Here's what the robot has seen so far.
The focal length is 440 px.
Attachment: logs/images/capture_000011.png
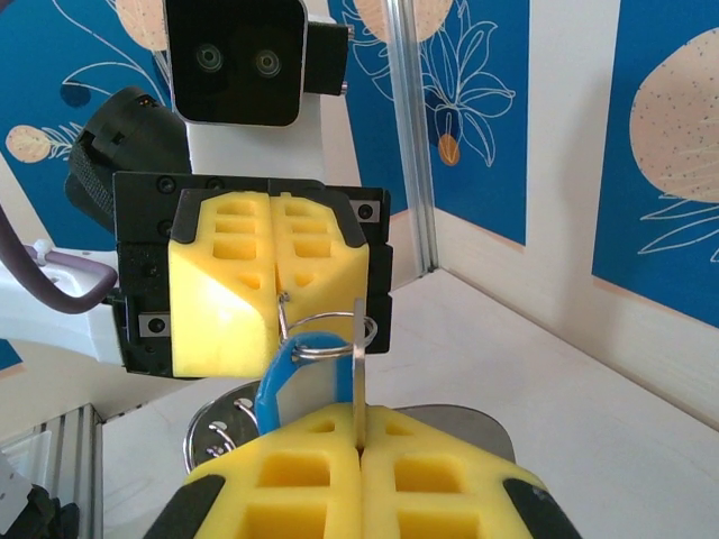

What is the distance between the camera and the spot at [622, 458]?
523 millimeters.
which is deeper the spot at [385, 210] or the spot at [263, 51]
The spot at [385, 210].
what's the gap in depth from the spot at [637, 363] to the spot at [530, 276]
132 millimeters.
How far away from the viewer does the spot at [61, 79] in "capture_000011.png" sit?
593 millimeters.
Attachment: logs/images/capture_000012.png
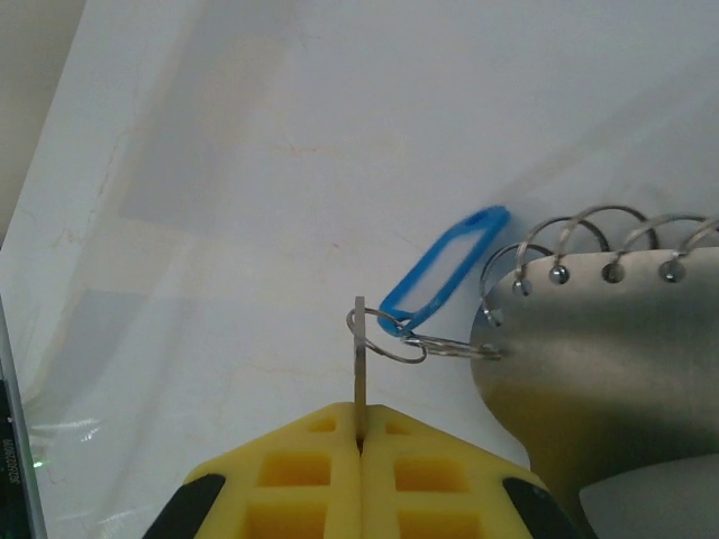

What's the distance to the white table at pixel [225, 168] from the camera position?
215 millimeters.
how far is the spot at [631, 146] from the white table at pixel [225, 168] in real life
172 millimeters.
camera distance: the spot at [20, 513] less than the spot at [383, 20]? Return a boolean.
False
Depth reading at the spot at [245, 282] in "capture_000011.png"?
100 millimeters.
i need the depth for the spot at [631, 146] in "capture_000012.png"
104 millimeters.
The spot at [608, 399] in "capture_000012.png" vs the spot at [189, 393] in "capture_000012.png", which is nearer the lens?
The spot at [608, 399] in "capture_000012.png".
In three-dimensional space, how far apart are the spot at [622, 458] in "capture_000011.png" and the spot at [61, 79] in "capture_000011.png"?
871 millimeters.
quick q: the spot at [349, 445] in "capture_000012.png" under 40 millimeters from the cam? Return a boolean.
False
